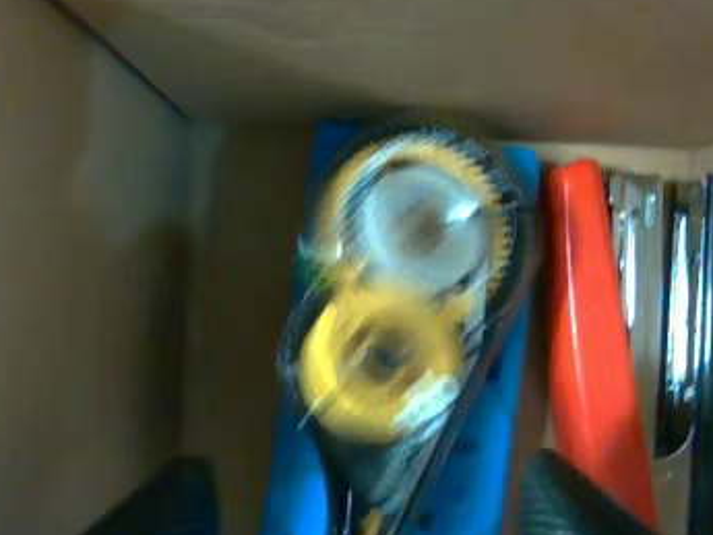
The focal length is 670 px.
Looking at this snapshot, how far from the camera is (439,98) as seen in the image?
131mm

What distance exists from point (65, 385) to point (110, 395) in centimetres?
2.0

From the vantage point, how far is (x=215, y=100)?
0.460ft

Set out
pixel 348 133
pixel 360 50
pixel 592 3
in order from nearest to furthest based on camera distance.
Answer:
pixel 592 3
pixel 360 50
pixel 348 133

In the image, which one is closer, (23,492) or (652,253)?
(23,492)

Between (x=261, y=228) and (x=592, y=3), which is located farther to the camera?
(x=261, y=228)

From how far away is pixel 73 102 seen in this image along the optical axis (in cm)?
10.0

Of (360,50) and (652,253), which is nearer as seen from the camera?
(360,50)

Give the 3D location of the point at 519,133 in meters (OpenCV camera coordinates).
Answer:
(0.039, -0.032, 0.158)

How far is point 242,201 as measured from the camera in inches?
6.69

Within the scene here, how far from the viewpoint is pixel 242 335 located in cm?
17.0

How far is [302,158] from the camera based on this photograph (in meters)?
0.169

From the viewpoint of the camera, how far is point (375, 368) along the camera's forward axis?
12.5cm

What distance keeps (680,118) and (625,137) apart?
2.0cm

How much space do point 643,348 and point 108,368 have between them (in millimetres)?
116

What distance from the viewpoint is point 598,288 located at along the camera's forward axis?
0.150m

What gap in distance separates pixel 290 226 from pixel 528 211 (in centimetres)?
6.0

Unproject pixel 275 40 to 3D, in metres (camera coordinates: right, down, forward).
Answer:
(-0.012, -0.035, 0.102)

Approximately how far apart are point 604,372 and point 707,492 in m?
0.037

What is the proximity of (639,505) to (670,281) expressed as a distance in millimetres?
51

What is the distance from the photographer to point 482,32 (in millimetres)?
95

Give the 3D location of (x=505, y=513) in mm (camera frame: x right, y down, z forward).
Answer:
(37, 61, 167)

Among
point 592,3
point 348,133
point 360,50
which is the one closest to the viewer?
point 592,3
